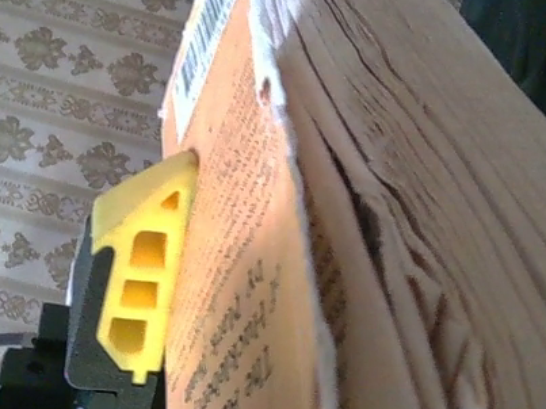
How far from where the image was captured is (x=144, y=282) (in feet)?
0.464

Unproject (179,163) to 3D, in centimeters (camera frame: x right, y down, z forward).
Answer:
(-2.6, -1.1, 14.4)

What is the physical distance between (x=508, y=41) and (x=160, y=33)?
53.6 centimetres

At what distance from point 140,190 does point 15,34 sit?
72.0cm

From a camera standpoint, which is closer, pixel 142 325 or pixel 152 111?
pixel 142 325

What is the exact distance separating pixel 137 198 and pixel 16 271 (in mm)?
614

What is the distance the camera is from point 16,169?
0.698 metres

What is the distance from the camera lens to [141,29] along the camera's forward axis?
2.540 ft

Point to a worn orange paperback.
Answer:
[385, 229]

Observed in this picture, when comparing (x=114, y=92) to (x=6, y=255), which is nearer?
(x=6, y=255)

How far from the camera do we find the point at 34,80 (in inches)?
28.67

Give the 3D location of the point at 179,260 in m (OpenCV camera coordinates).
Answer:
(-0.025, 0.015, 0.141)

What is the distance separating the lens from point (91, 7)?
767mm

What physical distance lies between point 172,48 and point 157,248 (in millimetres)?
688

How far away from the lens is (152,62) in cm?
76.6

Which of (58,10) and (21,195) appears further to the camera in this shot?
(58,10)

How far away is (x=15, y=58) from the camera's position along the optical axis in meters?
0.730

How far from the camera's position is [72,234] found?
695mm
